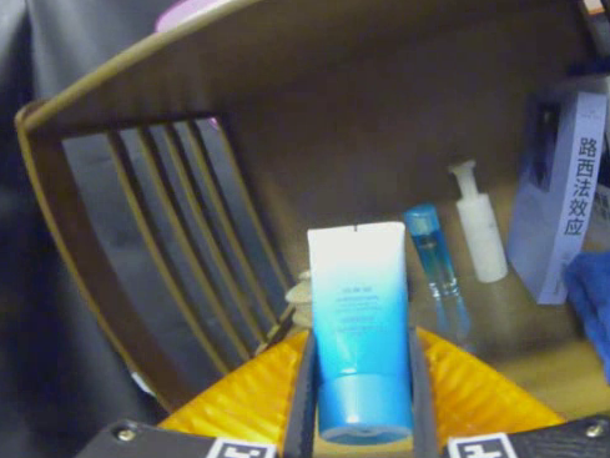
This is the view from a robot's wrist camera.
the slim blue bottle @ column 433, row 256 depth estimate:
49.6 centimeters
the white pump bottle @ column 480, row 225 z-depth:
47.5 centimeters
the spot at column 530, row 174 rearward offset from the spot at column 352, row 16:
15.0 centimeters
straight-line distance the white pump bottle @ column 480, row 225 to the spot at column 159, row 391:
41.9 centimeters
the spot at column 159, row 391 camera distance:
32.6 centimeters
viewer distance to the spot at column 480, row 380:
10.1 centimeters
